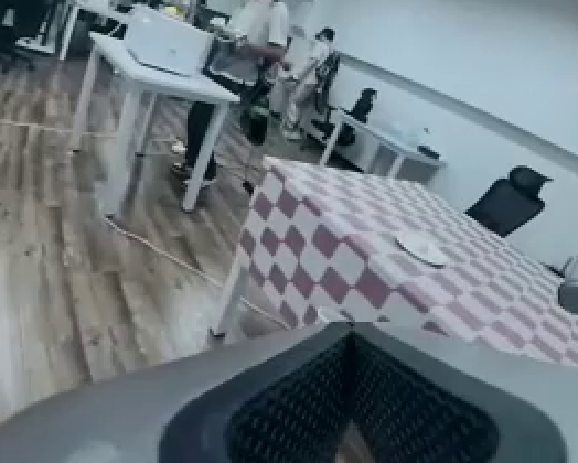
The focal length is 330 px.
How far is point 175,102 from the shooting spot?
382.5 centimetres

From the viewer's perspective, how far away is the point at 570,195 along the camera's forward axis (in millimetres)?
2462

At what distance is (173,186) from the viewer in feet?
7.148

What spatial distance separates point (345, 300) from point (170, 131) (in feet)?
9.008

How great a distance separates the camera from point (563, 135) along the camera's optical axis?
2.413 meters

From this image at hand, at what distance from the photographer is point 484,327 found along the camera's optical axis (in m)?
0.619

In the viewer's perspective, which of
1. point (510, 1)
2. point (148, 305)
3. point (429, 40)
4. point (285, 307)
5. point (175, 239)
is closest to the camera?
point (285, 307)

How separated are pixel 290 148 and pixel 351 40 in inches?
71.15

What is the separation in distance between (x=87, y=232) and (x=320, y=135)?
330.4cm

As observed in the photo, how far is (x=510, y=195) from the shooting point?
1796 mm

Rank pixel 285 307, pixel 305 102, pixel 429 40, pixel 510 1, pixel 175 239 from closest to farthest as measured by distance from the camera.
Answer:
pixel 285 307, pixel 175 239, pixel 510 1, pixel 429 40, pixel 305 102

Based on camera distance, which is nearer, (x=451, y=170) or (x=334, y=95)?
(x=451, y=170)

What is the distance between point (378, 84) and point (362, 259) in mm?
3793

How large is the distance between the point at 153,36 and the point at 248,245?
112.0 cm

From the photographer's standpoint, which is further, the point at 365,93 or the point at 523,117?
the point at 365,93

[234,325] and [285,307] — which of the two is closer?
[285,307]

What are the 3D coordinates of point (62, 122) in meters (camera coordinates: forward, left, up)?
(2.220, 1.712, 0.734)

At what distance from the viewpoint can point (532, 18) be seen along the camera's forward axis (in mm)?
2387

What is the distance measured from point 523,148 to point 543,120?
13.85 inches

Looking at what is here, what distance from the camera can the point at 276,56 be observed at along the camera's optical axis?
67.70 inches

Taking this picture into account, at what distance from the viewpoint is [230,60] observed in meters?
1.698

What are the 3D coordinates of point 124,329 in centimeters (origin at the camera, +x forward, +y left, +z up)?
(118.7, 59.2, -36.4)

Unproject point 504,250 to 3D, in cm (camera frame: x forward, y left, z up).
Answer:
(117.5, -84.6, -10.4)
